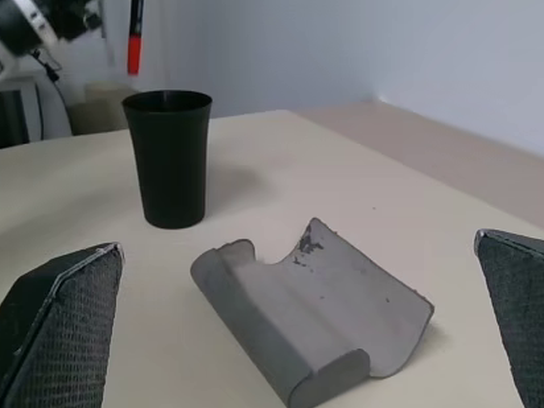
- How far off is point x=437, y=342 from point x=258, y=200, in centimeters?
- The direct distance between point x=258, y=200 and point x=437, y=342 works out to 25cm.
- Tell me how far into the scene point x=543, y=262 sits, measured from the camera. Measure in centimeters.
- Relative to the camera, point x=543, y=262 sits at a depth of 8cm.
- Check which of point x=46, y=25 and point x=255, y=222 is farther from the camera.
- Looking at point x=46, y=25 and point x=255, y=222, the one further back is point x=255, y=222.
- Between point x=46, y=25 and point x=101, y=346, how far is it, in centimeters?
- As the crow flies, point x=101, y=346 to point x=46, y=25 is 37cm.
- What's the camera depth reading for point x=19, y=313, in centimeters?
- Measured from the camera, point x=19, y=313 is 7cm away.
